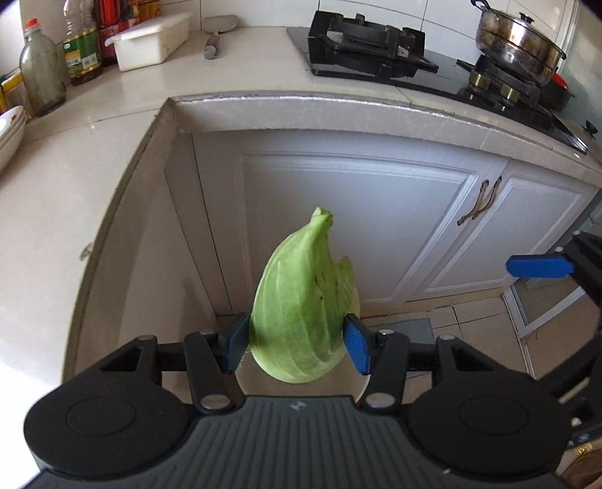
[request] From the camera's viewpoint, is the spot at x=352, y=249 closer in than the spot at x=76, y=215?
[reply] no
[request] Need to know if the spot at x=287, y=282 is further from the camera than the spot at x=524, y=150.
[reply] no
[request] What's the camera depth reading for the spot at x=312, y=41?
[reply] 17.2in
